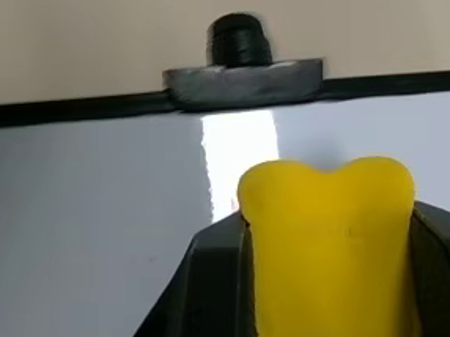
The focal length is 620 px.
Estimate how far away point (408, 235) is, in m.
0.095
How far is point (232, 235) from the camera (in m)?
0.091
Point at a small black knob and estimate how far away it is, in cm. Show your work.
Position in the image: (238, 43)
Endpoints: (210, 40), (266, 40)
Size in the image = 266 - 210 = 56 px
True size ≈ 1.1 cm
Distance from the camera = focal length × true size / size in the image = 620 × 1.1 / 56 = 12.2 cm
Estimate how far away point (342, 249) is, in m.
0.094
